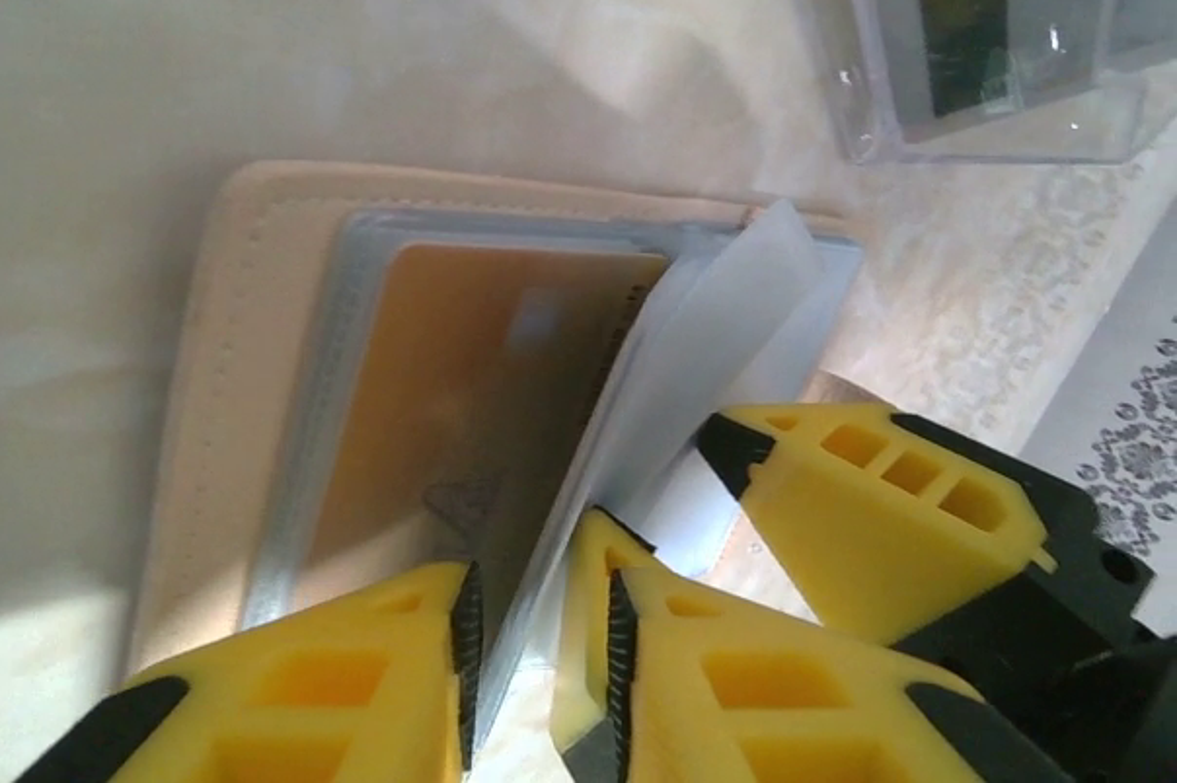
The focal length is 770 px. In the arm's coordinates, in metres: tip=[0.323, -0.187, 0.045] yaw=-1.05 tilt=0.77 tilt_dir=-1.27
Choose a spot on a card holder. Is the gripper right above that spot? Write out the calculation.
Card holder: pixel (223, 392)
Where the gripper would land: (403, 468)
Offset right in the image ≈ -0.021 m
Offset up in the image ≈ 0.025 m
Image right, in the arm's axes = (cos(yaw), sin(yaw)) = (cos(-1.05), sin(-1.05)) = (0.498, -0.867)
Image up, in the arm's axes = (-sin(yaw), cos(yaw)) = (0.867, 0.498)
Move = offset right * image right + offset up * image up = -0.021 * (0.498, -0.867) + 0.025 * (0.867, 0.498) = (0.011, 0.031) m
Goal = tip + move = (0.323, -0.187) + (0.011, 0.031) = (0.334, -0.156) m
Length of the move = sqrt(0.011^2 + 0.031^2) = 0.033 m
Lined up (within 0.02 m)? 0.033 >= 0.02, so no
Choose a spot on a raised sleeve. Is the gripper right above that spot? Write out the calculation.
Raised sleeve: pixel (708, 334)
Where the gripper would land: (403, 468)
Offset right in the image ≈ 0.060 m
Offset up in the image ≈ -0.001 m
Image right, in the arm's axes = (cos(yaw), sin(yaw)) = (cos(-1.05), sin(-1.05)) = (0.498, -0.867)
Image up, in the arm's axes = (-sin(yaw), cos(yaw)) = (0.867, 0.498)
Move = offset right * image right + offset up * image up = 0.060 * (0.498, -0.867) + (-0.001) * (0.867, 0.498) = (0.029, -0.053) m
Goal = tip + move = (0.323, -0.187) + (0.029, -0.053) = (0.352, -0.240) m
Length of the move = sqrt(0.029^2 + (-0.053)^2) = 0.060 m
Lined up (within 0.02 m)? 0.060 >= 0.02, so no
